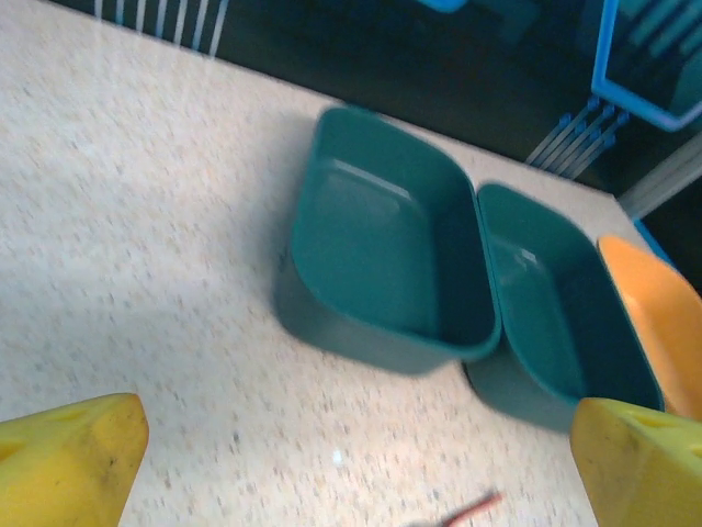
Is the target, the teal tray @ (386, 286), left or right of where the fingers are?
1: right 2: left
1

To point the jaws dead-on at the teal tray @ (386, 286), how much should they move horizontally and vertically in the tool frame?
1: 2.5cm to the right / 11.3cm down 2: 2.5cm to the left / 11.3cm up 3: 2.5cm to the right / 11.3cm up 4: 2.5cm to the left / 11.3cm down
1

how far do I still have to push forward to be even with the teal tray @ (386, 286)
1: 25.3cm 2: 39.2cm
1

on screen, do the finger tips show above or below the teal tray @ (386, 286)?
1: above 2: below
2

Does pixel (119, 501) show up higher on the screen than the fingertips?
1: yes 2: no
2

